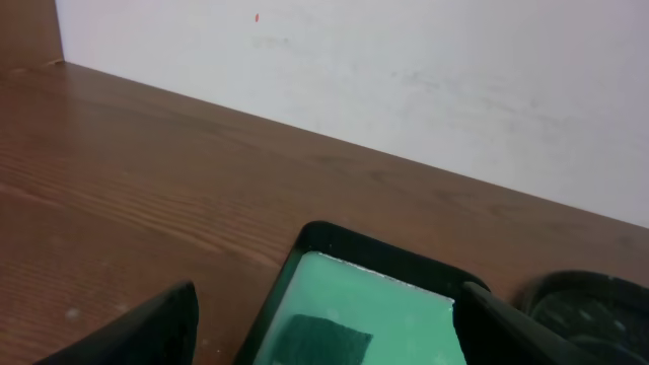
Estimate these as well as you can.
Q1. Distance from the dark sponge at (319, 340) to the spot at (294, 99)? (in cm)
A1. about 44.6 centimetres

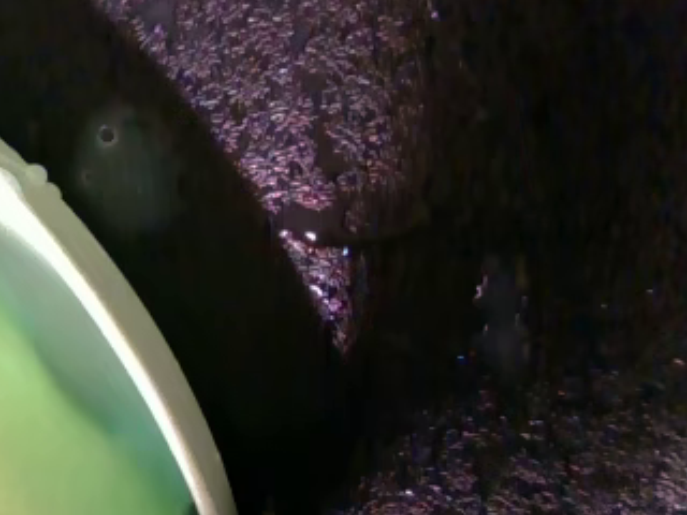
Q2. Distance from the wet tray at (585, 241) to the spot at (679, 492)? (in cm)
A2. about 3.1 centimetres

